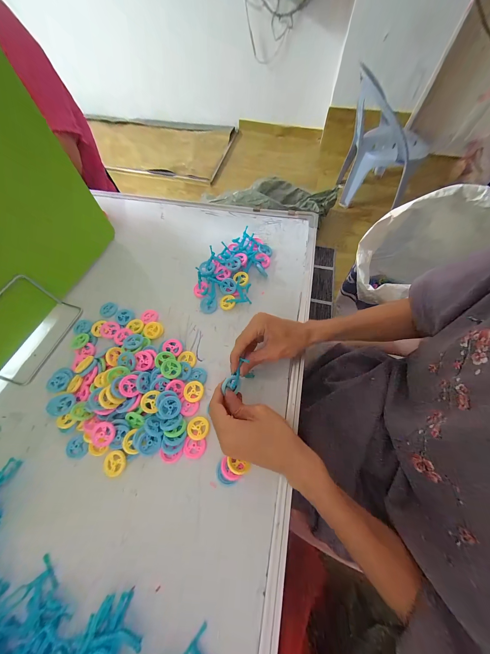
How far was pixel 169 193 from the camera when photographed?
1482 mm

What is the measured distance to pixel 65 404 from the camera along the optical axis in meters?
0.303

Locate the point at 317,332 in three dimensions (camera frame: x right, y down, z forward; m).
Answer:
(0.102, 0.007, 0.305)

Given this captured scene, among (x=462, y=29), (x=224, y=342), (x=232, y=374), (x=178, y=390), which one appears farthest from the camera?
(x=462, y=29)

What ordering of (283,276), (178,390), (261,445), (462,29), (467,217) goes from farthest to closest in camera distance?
1. (462,29)
2. (467,217)
3. (283,276)
4. (178,390)
5. (261,445)

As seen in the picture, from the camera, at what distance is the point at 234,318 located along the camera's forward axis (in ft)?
1.259

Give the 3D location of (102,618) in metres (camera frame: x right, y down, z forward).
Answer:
(-0.136, 0.279, 0.207)

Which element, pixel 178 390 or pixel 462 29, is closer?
pixel 178 390

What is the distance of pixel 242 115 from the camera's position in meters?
1.986

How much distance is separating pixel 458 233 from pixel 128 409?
809mm

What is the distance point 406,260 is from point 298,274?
458 millimetres

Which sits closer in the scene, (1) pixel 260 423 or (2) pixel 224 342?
(1) pixel 260 423

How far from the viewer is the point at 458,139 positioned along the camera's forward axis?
4.748 ft

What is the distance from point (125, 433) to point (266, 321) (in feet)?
0.792

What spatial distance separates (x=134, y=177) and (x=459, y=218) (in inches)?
66.78

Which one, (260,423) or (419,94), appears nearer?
(260,423)

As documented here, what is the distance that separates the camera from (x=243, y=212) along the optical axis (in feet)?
1.680

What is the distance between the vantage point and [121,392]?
0.297m

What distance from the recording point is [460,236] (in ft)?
1.789

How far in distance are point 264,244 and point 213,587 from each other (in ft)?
1.740

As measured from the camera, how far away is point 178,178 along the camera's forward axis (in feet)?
4.533

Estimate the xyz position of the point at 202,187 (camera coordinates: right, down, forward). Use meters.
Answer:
(-0.279, -0.909, 1.417)

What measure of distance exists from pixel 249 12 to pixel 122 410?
5.682ft
